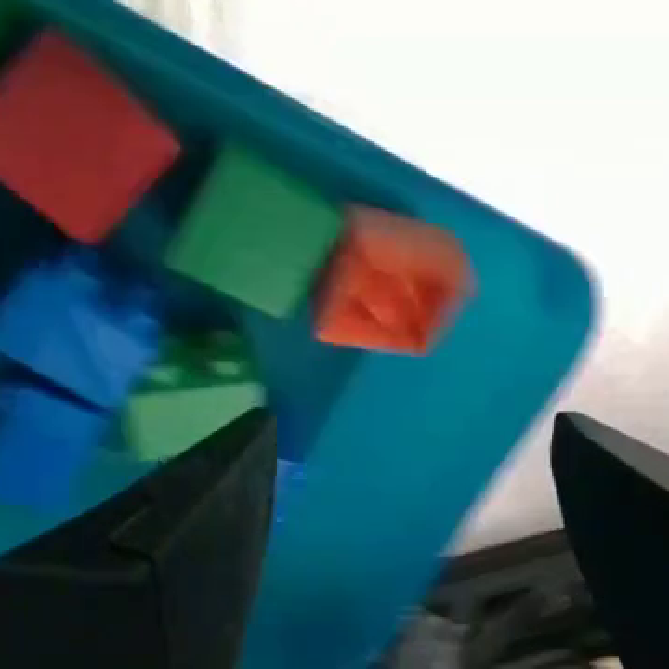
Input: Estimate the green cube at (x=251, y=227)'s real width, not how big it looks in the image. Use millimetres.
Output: Probably around 31 millimetres.
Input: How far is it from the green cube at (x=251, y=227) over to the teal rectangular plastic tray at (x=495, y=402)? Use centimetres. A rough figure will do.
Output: That's roughly 7 centimetres.
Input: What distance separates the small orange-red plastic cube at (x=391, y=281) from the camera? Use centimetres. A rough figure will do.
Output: Around 15 centimetres.
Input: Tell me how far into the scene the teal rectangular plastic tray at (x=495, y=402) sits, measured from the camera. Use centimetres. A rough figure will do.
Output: Maybe 15 centimetres.
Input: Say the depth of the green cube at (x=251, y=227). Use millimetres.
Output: Maybe 134 millimetres.
